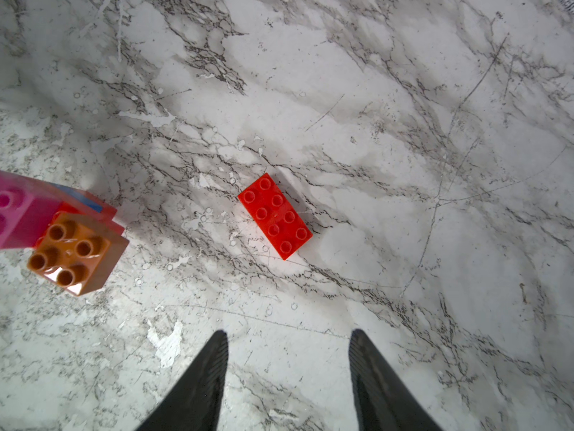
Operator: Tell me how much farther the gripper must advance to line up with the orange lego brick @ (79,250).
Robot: approximately 5 cm
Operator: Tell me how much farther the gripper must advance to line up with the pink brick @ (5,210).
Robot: approximately 5 cm
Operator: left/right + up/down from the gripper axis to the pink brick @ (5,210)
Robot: left: 15 cm and up: 3 cm
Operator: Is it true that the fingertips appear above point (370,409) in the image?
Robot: yes
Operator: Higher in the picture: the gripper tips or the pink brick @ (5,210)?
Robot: the pink brick @ (5,210)
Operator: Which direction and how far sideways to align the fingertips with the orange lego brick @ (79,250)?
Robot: left: 12 cm
